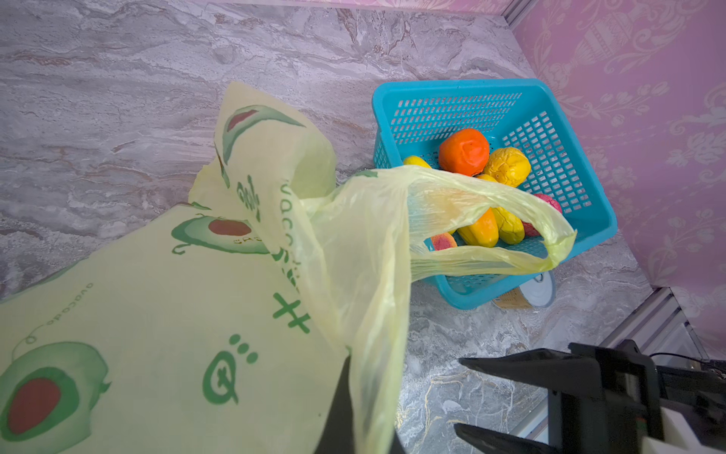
Question: Does the point at (566, 92) sit beyond the 10 inches mark from the camera? Yes or no?
Answer: yes

Question: From the camera, how far is the point at (605, 245)?
Answer: 21.2 inches

Question: Let me know whether the point at (208, 52) is farther from the camera than 10 inches. Yes or no?
Answer: yes

Question: In three-dimensional space, how far apart are the point at (522, 66) and the point at (566, 92)?
Answer: 5.4 inches

Question: what is distance of the point at (209, 158) to the camera
Answer: 12.7 inches

